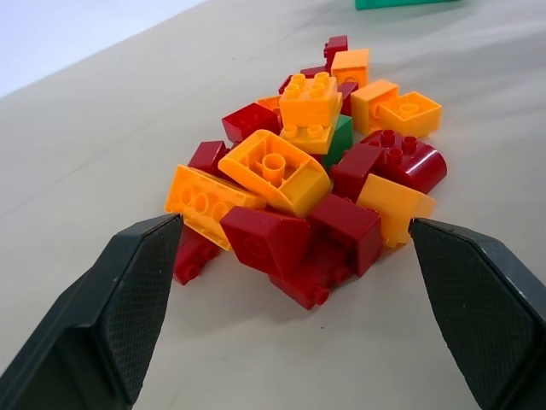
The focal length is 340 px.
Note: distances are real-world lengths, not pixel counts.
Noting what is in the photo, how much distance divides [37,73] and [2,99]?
72mm

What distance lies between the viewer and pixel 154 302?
3.09 inches

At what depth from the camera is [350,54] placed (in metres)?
0.282

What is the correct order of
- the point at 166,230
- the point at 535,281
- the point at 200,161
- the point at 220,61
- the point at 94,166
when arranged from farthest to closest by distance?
1. the point at 220,61
2. the point at 94,166
3. the point at 200,161
4. the point at 166,230
5. the point at 535,281

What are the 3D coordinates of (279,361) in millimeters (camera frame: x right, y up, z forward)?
(3, -64, 138)

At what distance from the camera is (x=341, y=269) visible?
0.156 metres

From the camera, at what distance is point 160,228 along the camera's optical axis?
8.4 cm

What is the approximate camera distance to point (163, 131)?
1.080 ft

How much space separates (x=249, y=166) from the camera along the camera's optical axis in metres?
0.175

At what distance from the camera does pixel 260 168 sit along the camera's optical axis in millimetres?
178

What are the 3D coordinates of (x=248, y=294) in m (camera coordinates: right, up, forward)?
(-0.012, -0.044, 0.167)

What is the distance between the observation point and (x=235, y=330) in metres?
0.153

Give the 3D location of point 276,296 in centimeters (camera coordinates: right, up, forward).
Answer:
(0.2, -4.4, 16.3)

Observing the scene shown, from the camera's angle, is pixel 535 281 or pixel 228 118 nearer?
pixel 535 281

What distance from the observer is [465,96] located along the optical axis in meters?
0.262

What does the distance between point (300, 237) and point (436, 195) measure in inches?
3.52

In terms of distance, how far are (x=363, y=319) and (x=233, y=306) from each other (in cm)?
6.1

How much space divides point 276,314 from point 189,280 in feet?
0.173

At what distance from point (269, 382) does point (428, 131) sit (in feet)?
0.600

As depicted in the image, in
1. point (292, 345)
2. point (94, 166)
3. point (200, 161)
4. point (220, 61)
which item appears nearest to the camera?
point (292, 345)

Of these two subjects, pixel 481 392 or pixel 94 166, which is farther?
pixel 94 166

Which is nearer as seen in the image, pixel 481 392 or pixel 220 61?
pixel 481 392
